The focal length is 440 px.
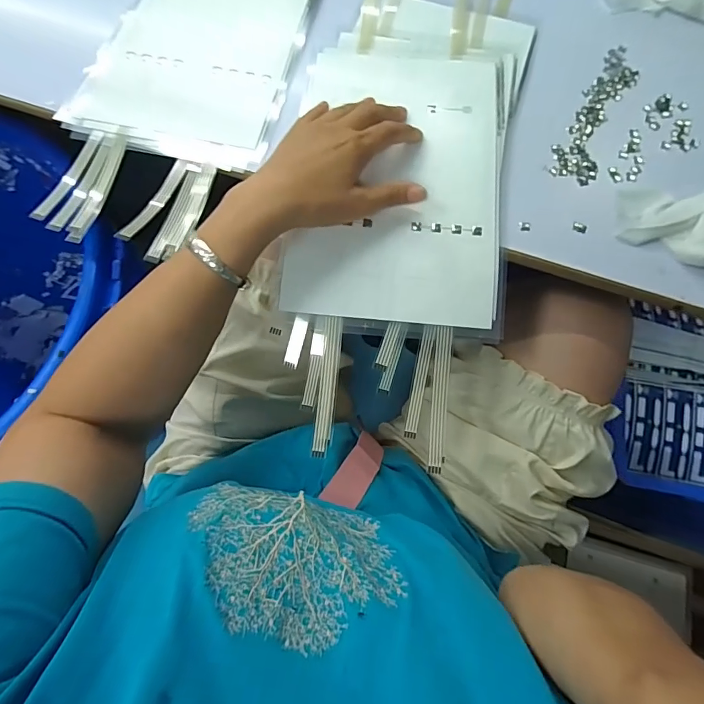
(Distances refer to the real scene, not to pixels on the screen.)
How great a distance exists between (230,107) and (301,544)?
14.55 inches

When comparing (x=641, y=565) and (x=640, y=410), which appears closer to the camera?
(x=640, y=410)

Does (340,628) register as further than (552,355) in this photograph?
No

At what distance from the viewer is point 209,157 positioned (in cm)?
37.4

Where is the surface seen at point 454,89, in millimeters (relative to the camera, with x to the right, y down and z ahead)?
(95, -243, 384)

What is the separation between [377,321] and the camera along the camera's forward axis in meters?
0.353

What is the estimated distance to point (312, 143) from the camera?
30.9cm

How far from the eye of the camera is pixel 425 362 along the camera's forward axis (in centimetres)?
36.3

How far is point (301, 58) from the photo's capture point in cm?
39.5

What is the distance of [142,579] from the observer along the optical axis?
24.5 centimetres

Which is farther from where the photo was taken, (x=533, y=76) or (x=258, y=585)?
(x=533, y=76)

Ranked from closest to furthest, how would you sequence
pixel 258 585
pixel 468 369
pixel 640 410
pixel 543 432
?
pixel 258 585 → pixel 543 432 → pixel 468 369 → pixel 640 410

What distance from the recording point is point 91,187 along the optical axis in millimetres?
372

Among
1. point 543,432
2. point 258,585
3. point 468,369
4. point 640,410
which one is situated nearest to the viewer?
point 258,585

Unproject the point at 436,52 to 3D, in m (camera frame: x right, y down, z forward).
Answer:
(0.081, -0.290, 0.397)

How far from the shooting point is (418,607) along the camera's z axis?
0.900 ft

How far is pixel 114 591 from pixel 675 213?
1.516 ft

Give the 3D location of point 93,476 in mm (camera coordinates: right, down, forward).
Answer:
(-170, 80, 293)

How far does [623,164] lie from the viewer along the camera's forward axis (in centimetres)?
36.8

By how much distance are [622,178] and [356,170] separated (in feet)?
0.767

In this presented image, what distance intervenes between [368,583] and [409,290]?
20.7cm

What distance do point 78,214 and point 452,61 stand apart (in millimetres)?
367

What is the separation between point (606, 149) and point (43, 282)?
105.5cm
